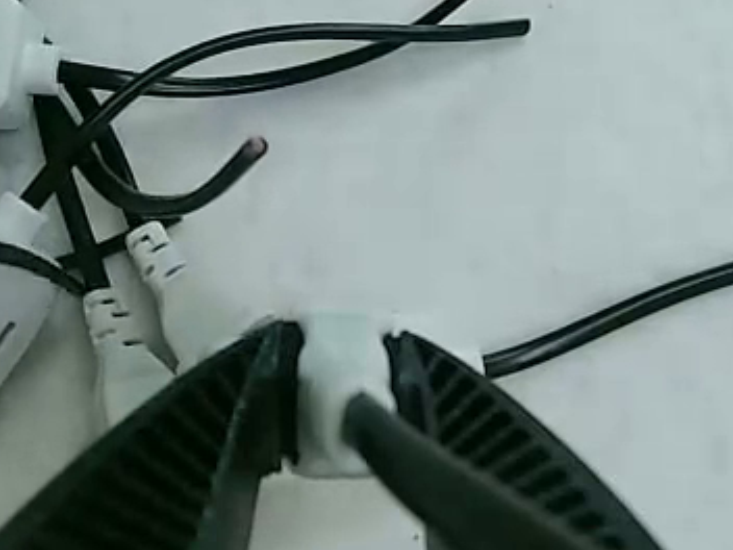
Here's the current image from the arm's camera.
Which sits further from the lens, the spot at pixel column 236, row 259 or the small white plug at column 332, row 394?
It's the spot at pixel column 236, row 259.
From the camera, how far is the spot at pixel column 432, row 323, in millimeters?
Estimated at 209 millimeters.
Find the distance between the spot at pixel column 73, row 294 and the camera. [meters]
Depth: 0.222 meters.
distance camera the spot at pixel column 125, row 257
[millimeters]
About 225 millimeters.
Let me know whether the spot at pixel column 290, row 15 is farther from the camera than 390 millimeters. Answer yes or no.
No.
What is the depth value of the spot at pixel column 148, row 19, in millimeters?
It's 245 millimeters away.
